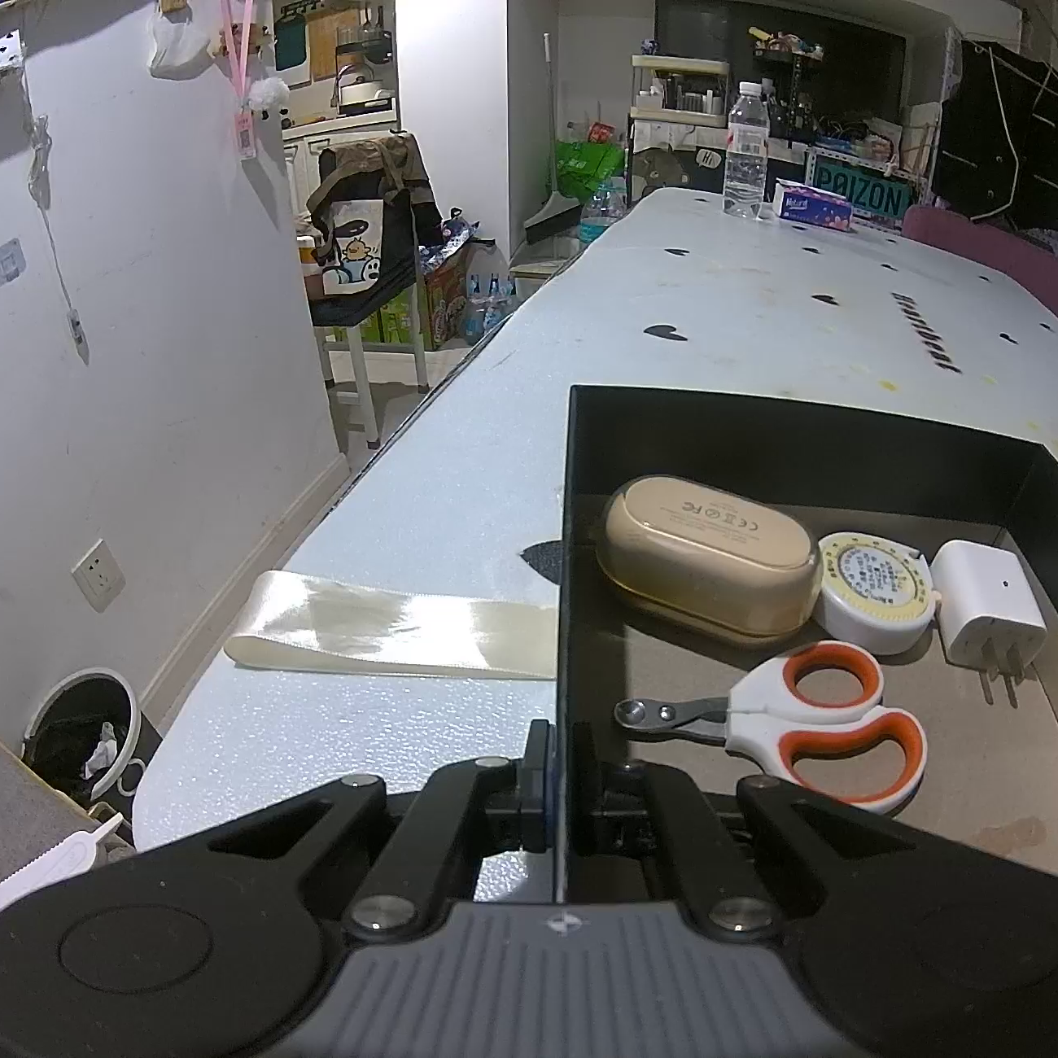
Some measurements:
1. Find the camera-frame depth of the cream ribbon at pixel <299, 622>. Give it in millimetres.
190 mm
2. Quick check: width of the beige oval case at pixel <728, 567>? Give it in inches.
1.8 in
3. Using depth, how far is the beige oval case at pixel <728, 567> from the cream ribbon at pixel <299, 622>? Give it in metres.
0.138 m
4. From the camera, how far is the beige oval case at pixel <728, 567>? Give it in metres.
0.173 m
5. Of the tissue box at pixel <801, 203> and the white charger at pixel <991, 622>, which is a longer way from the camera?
the tissue box
